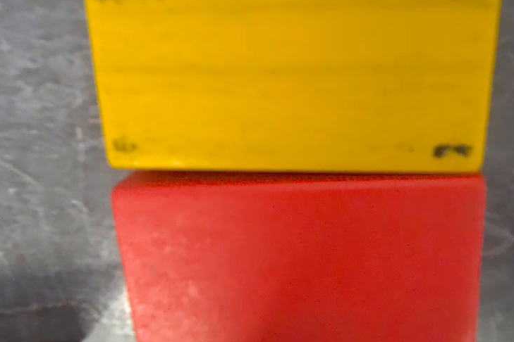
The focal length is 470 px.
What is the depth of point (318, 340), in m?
0.083
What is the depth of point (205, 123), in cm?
7.5
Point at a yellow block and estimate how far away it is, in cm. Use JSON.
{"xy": [266, 64], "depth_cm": 7.2}
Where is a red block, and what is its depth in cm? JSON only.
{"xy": [266, 263], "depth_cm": 8.0}
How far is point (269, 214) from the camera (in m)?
0.078
